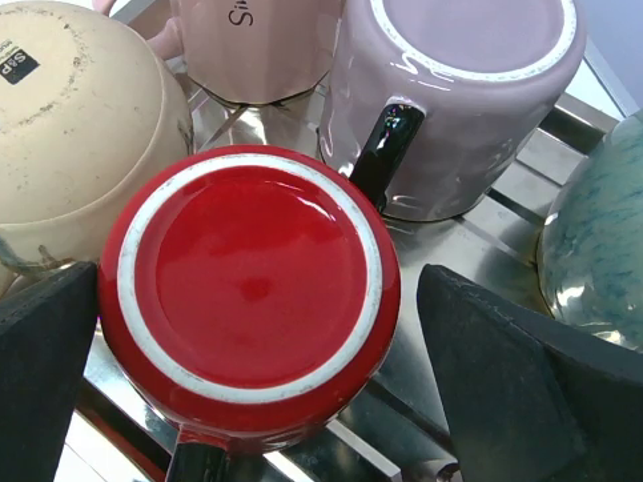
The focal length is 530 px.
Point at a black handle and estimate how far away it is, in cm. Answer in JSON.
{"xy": [398, 123], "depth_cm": 17.1}
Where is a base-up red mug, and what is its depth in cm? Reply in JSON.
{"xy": [250, 273], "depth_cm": 13.0}
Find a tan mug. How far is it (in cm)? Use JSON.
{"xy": [43, 112], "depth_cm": 16.0}
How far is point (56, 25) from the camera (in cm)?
17.2
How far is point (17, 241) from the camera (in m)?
0.17
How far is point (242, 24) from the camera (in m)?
0.23
